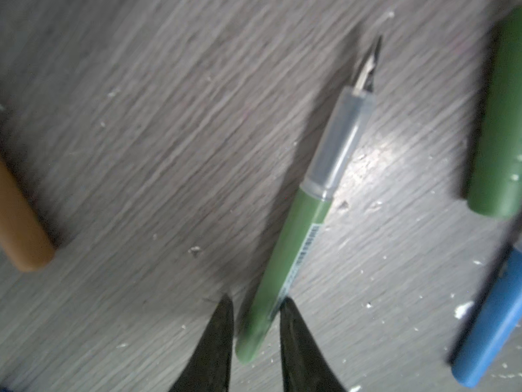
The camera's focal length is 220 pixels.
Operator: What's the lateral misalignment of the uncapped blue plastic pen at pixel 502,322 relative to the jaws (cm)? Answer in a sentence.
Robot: Laterally, the uncapped blue plastic pen at pixel 502,322 lies away from the gripper tips by 11.4 centimeters right.
